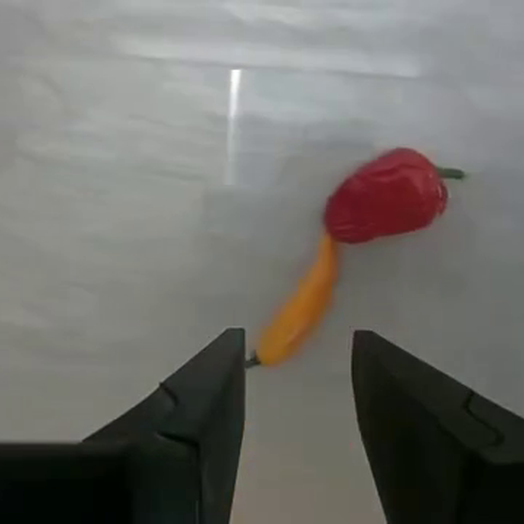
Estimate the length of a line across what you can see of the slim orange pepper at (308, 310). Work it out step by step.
Actual size ≈ 1.3 cm
Opposite edges: (289, 298), (320, 318)
Apparent size = √((320 − 289)² + (318 − 298)²) = 37 px
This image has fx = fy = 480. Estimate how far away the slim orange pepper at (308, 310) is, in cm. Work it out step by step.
Distance from the camera = focal length × actual size ÷ apparent size = 480 × 1.3 ÷ 37 = 16.9 cm
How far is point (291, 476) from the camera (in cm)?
20.1
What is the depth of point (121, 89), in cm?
17.6
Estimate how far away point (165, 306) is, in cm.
19.2
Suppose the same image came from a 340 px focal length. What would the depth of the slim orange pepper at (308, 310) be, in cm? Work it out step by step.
Distance from the camera = focal length × actual size ÷ apparent size = 340 × 1.3 ÷ 37 = 11.9 cm
